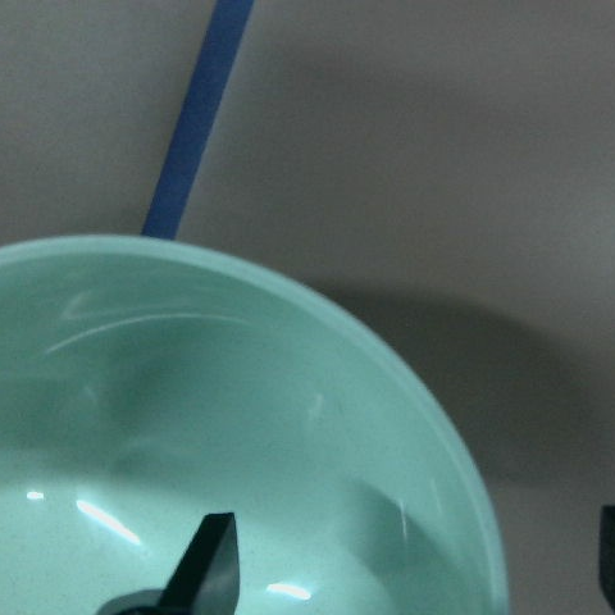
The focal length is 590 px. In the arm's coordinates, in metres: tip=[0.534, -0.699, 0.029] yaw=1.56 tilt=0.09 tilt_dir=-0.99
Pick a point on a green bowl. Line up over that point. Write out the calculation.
Green bowl: pixel (150, 385)
Where the gripper would land: (414, 475)
Offset right in the picture: about -0.081 m
Offset up in the picture: about 0.031 m
Picture right, in the arm's axes = (cos(yaw), sin(yaw)) = (cos(1.56), sin(1.56)) = (0.011, 1.000)
Picture up, in the arm's axes = (-sin(yaw), cos(yaw)) = (-1.000, 0.011)
Move = offset right * picture right + offset up * picture up = -0.081 * (0.011, 1.000) + 0.031 * (-1.000, 0.011) = (-0.032, -0.081) m
New position = tip + move = (0.534, -0.699) + (-0.032, -0.081) = (0.502, -0.780) m
Length of the move = sqrt((-0.032)^2 + (-0.081)^2) = 0.087 m
Already lined up (within 0.02 m)? 0.087 >= 0.02, so no
